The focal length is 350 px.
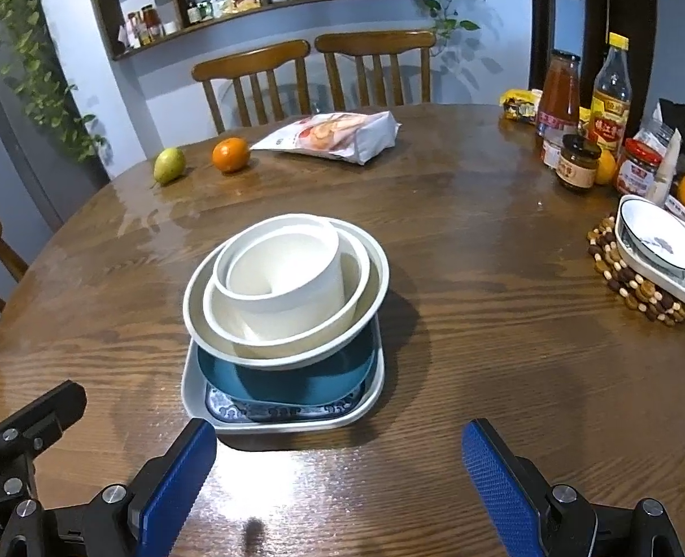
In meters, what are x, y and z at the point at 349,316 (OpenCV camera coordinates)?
(0.004, 0.022, 0.200)

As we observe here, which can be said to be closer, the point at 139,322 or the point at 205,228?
the point at 139,322

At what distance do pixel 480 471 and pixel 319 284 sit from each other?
5.33 inches

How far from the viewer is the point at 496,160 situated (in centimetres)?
47.2

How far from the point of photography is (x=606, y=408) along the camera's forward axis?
196 mm

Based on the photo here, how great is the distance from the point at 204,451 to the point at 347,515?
13.0 cm

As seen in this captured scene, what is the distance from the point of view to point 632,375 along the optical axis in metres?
0.210

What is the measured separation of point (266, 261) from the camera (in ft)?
0.816

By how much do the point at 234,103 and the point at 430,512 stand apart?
4.999ft

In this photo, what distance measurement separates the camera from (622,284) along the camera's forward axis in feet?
0.889

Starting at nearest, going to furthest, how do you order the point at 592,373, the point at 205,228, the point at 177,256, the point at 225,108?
the point at 592,373 → the point at 177,256 → the point at 205,228 → the point at 225,108

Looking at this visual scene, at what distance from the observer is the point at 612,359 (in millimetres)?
225

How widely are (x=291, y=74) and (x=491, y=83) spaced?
0.886m

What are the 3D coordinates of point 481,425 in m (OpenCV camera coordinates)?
(0.046, 0.047, 0.099)

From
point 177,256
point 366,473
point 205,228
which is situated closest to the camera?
point 366,473

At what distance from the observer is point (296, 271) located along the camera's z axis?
0.807ft

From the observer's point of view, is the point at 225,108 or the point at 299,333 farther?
the point at 225,108

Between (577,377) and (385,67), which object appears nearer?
(577,377)

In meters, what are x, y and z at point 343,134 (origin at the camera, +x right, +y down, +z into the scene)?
(0.001, -0.198, 0.449)

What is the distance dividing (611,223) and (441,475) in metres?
0.327

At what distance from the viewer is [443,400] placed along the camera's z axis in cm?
22.6

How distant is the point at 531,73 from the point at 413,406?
5.695ft

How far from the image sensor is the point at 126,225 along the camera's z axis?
18.81 inches
